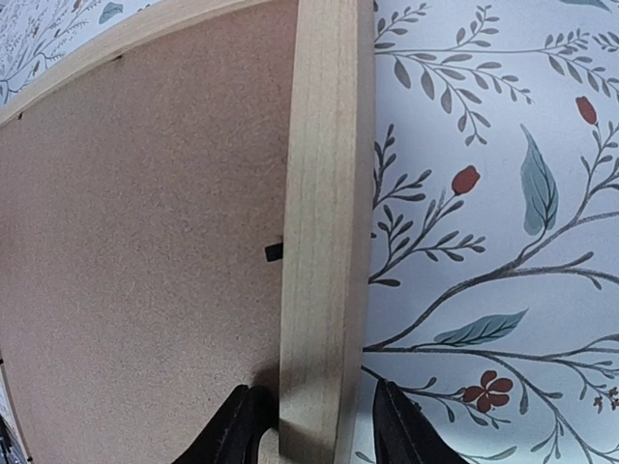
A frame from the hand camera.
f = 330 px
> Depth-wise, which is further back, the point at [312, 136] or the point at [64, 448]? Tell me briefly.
The point at [64, 448] is further away.
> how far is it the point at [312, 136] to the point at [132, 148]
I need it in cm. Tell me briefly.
approx 8 cm
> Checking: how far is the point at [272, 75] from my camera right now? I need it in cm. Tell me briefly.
Somewhere near 9 cm.
